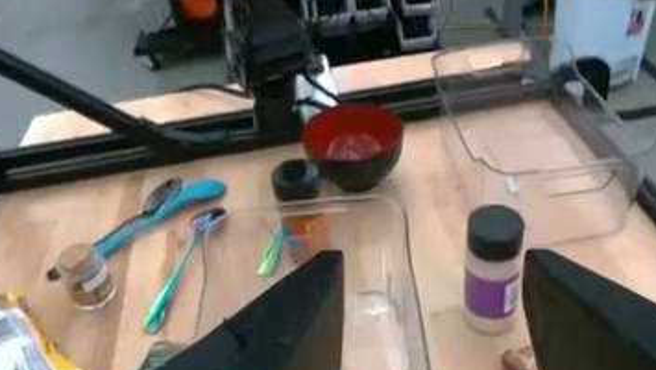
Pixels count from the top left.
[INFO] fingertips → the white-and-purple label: 39.5 cm
